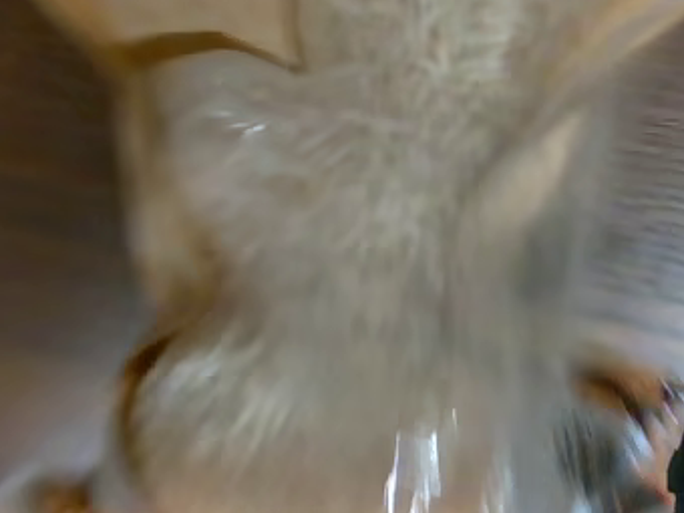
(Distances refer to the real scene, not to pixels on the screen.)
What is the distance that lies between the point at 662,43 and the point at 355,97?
0.187ft

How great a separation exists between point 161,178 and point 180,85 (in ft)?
0.063

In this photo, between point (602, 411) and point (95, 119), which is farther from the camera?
point (602, 411)

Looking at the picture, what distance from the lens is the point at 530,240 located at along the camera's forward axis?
0.134 metres

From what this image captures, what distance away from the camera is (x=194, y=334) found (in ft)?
0.473

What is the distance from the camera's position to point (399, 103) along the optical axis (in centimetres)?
12.3

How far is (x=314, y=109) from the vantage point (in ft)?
0.407

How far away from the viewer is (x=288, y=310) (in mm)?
140

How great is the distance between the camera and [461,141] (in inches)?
4.93

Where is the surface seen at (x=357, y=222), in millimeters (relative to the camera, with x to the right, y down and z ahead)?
(3, -7, 133)

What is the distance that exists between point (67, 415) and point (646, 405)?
0.136m

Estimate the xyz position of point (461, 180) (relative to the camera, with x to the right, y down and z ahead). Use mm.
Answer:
(24, -15, 129)

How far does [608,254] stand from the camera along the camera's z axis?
0.440 ft

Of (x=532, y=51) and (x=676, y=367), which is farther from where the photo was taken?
(x=676, y=367)

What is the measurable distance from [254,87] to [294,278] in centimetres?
4.0

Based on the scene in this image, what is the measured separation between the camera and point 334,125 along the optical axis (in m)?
0.125

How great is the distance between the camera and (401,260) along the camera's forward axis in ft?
0.446

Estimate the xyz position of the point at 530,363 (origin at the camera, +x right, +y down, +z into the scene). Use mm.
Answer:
(42, 24, 146)

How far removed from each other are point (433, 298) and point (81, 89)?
8.2 centimetres

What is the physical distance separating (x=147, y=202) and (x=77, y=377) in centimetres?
5.0
